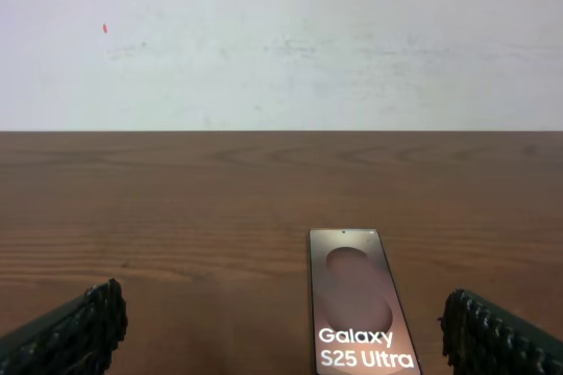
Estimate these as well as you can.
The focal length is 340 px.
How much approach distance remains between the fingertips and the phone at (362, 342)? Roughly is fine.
About 0.11 m.

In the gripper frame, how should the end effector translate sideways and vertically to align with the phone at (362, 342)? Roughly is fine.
Right 0.06 m, down 0.15 m.

